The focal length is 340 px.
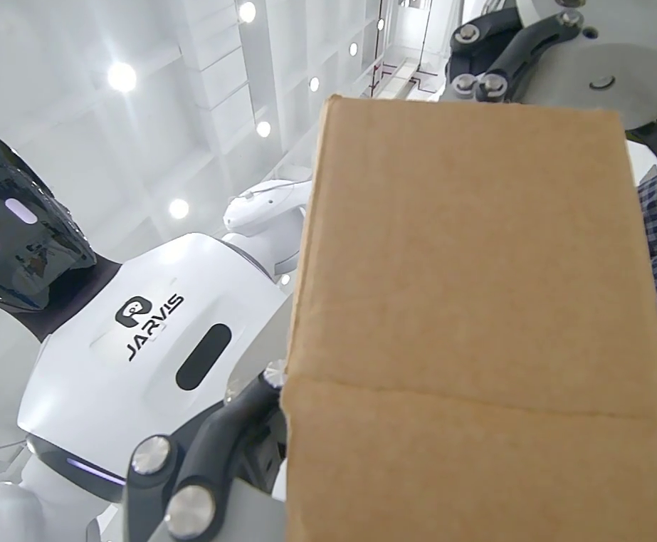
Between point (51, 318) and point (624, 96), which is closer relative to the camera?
point (624, 96)

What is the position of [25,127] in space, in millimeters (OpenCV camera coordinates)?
(-2804, -1331, 3042)

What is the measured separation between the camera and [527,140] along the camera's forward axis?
0.083 metres

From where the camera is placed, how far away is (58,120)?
323.2cm

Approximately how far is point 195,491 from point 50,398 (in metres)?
0.344

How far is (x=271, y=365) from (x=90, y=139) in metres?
4.566

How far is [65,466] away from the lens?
29.4 cm

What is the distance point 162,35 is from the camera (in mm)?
3715

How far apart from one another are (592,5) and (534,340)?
126mm

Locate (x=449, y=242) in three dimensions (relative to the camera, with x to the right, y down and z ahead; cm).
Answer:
(2.5, -0.6, 7.1)

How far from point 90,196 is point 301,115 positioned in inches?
128.07

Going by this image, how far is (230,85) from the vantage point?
14.690 ft

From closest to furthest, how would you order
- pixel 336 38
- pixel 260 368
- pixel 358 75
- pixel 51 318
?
1. pixel 260 368
2. pixel 51 318
3. pixel 336 38
4. pixel 358 75

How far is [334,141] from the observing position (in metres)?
0.087

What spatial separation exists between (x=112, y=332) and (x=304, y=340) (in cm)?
31.0

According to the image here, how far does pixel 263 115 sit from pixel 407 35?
3.374m

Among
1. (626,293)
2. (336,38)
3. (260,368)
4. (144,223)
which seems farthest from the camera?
(336,38)

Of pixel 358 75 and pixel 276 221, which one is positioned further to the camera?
pixel 358 75

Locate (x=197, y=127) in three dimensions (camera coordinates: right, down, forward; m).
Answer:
(-1.756, -1.889, 4.521)

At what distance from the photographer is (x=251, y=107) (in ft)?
15.906

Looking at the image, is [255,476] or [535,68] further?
[535,68]

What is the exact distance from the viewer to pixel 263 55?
4.528 m

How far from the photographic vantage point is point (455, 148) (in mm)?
84
